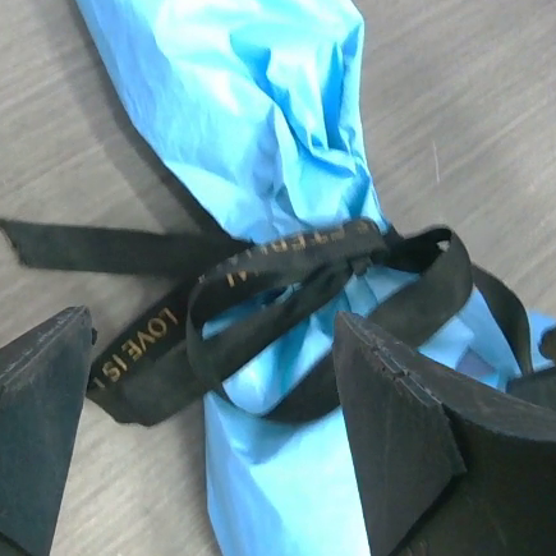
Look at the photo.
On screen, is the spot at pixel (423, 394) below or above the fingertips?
The spot at pixel (423, 394) appears below the fingertips in the shot.
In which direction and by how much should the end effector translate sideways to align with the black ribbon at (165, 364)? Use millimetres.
The left-right offset of the black ribbon at (165, 364) with respect to the end effector is 21 mm to the left.
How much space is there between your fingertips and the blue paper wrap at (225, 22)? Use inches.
Measured at the fingertips, my distance to the blue paper wrap at (225, 22) is 6 in.
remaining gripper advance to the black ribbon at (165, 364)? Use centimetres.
Projected onto the approach axis, the distance from the fingertips to the black ribbon at (165, 364) comes to 4 cm.
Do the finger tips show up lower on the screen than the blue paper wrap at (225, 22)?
Yes.
